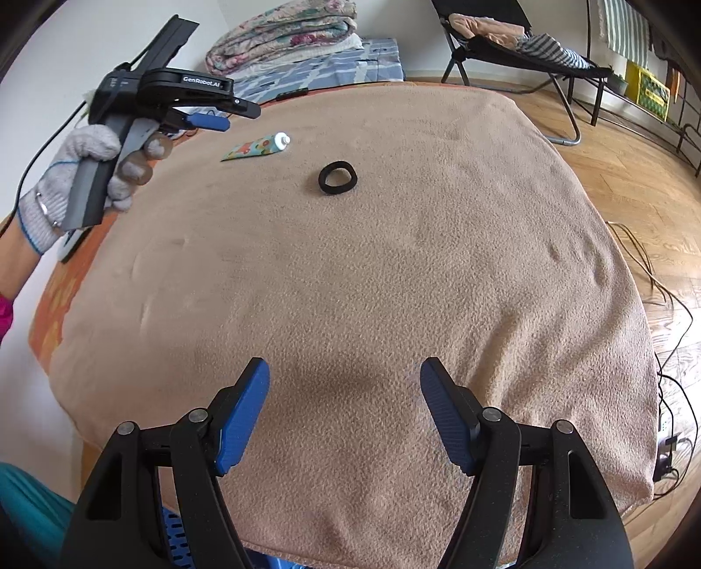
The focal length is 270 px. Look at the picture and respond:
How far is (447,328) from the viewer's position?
138 millimetres

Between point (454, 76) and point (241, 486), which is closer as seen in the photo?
point (241, 486)

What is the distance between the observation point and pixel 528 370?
0.117m

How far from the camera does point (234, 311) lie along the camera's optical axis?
0.172 m

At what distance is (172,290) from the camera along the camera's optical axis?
0.197 meters

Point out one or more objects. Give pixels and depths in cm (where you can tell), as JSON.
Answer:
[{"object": "tube", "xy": [256, 147], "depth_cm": 28.2}, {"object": "black hair band", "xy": [337, 177]}]

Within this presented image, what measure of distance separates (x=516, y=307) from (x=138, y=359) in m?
0.279

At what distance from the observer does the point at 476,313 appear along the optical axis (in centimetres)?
13.9

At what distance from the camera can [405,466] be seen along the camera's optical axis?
0.359ft

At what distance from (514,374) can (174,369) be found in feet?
0.713

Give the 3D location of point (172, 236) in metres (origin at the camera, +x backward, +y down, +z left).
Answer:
(-0.239, -0.058, 0.183)

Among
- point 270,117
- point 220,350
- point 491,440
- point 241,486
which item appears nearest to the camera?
point 491,440

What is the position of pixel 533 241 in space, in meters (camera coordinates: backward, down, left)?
(-0.158, -0.036, -0.136)

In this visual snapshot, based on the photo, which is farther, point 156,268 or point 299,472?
point 156,268

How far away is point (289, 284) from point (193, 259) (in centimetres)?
10.6

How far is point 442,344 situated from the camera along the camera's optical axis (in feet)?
0.441

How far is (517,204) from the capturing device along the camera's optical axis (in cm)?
17.7
